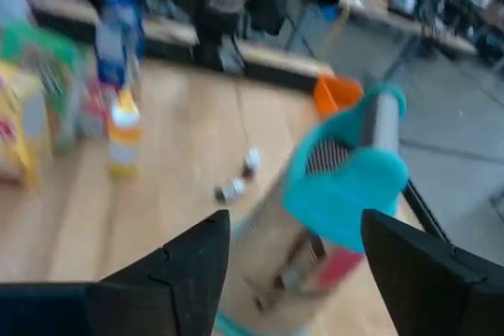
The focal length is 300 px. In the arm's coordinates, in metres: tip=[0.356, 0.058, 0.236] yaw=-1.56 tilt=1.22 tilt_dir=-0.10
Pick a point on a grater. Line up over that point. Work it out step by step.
Grater: at (343, 188)
Spot straight below the gripper: below the image
Gap right in the image ~ 0.044 m
Gap up in the image ~ 0.056 m
Image right, in the arm's axes = (cos(yaw), sin(yaw)) = (cos(-1.56), sin(-1.56)) = (0.011, -1.000)
Image up, in the arm's axes = (-sin(yaw), cos(yaw)) = (1.000, 0.011)
Move = gap right * image right + gap up * image up = 0.044 * (0.011, -1.000) + 0.056 * (1.000, 0.011) = (0.056, -0.043) m
New position = tip + move = (0.356, 0.058) + (0.056, -0.043) = (0.412, 0.015) m
Length of the move = sqrt(0.056**2 + (-0.043)**2) = 0.071 m
Lined up before moving (within 0.02 m)? 0.071 >= 0.02, so no
